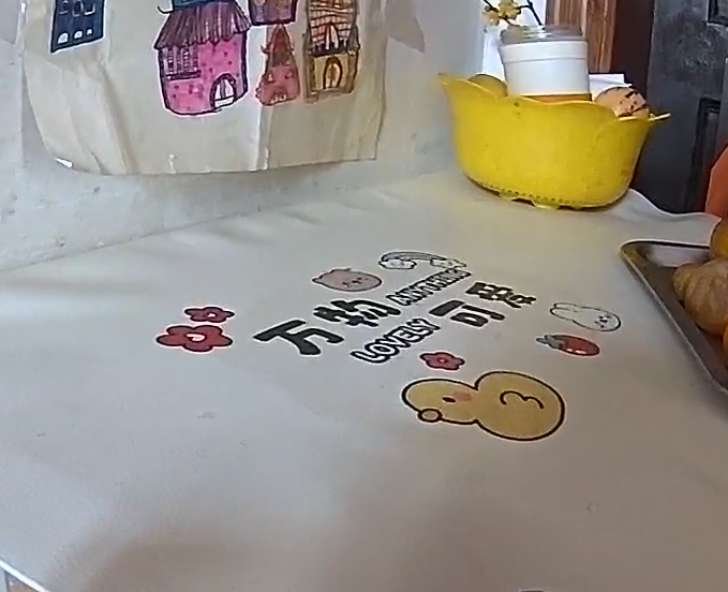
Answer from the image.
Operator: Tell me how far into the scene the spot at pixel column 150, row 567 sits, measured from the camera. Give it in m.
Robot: 0.183 meters.
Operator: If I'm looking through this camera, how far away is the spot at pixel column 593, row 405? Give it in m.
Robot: 0.311 meters.
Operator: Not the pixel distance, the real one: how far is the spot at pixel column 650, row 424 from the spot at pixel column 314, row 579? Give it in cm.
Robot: 17.1 centimeters.
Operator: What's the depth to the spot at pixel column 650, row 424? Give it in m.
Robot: 0.301 meters.
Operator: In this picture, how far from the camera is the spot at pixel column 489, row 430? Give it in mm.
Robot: 278 millimeters.
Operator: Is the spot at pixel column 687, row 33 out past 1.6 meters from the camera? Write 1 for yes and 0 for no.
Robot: 0
